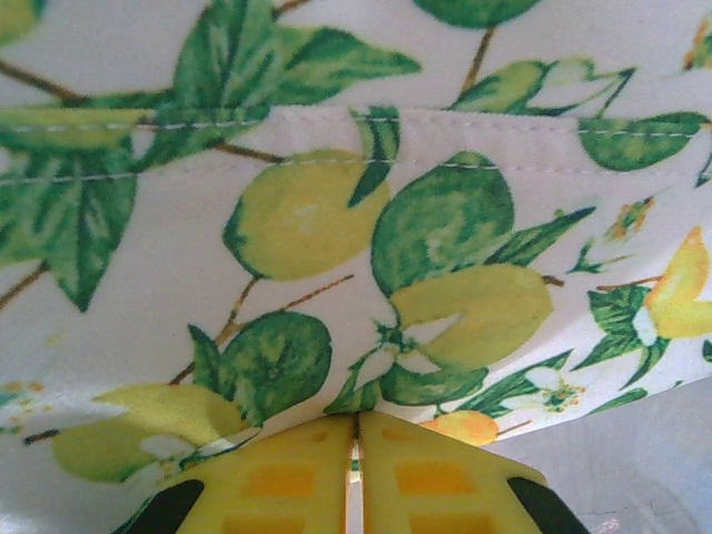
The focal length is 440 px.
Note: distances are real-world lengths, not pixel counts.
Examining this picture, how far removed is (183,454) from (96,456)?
0.045 ft

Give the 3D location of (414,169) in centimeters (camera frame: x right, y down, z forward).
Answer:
(0.9, -1.4, 6.4)

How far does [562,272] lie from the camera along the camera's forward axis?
3.25 inches

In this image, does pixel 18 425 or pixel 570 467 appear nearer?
pixel 18 425

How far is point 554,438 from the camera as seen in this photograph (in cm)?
12.7

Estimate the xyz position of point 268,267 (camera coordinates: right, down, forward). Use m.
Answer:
(-0.012, 0.000, 0.065)

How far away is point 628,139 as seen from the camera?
0.236ft

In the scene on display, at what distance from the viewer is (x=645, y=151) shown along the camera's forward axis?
0.242ft

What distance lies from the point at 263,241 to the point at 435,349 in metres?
0.040

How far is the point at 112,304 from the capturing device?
0.060 metres

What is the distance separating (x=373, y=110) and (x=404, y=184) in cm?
1.2

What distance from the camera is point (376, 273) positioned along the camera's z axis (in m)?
0.071

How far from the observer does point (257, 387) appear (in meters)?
0.075

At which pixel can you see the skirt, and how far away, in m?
(334,223), 0.065 m

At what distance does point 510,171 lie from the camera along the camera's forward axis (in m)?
0.068

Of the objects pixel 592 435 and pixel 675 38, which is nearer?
pixel 675 38
